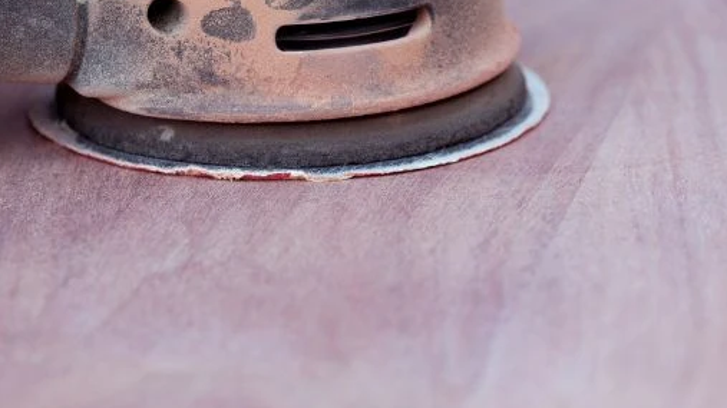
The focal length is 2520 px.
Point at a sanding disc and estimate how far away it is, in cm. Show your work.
Pixel: (303, 138)
Endpoints: (36, 129), (544, 116)
Size in pixels = sqrt((544 - 36)^2 + (129 - 116)^2) = 508 px
Physical size ≈ 12.5 cm
Distance from the camera = focal length * physical size / size in pixels = 2520 * 12.5 / 508 = 62.0 cm
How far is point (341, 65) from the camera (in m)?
0.614
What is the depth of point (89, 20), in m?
0.613
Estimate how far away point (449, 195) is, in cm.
59.7
